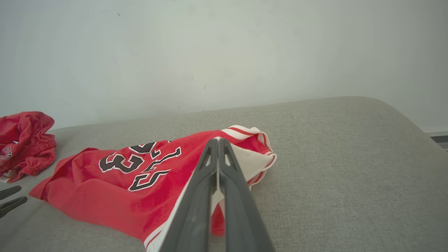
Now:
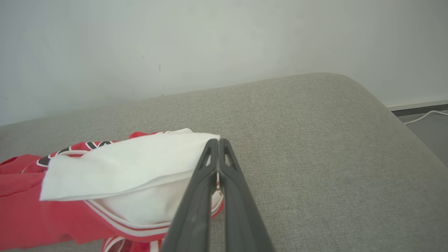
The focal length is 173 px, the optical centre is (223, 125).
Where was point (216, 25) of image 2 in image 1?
[259, 52]
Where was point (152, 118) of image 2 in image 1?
[206, 128]
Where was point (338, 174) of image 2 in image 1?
[380, 182]
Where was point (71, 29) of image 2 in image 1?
[139, 52]
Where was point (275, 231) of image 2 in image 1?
[327, 223]
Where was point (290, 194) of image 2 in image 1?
[337, 195]
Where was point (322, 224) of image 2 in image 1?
[367, 221]
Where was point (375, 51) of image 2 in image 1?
[408, 78]
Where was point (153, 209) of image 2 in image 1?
hidden
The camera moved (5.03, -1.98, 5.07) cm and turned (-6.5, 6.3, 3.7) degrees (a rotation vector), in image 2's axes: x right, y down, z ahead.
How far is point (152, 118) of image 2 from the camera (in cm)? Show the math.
Same point in image 1: (206, 128)
Lens distortion: small
Corrected for the turn = (206, 128) rotated by (6.5, -6.3, -3.7) degrees = (186, 110)
Disparity in x = 186 - 152 = 34 px
Pixels from centre = 186 - 223 = -37 px
Depth = (focal length * move right - pixels from centre * move ahead) / disparity = (173 * 5.03 - (-37) * 5.07) / 34 = (870.19 - (-187.59)) / 34 = 1057.78 / 34 = 31.1 cm
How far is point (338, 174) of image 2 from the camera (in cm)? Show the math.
Same point in image 1: (380, 182)
Lens distortion: too large to triangulate
Estimated depth ~ 19.1 cm
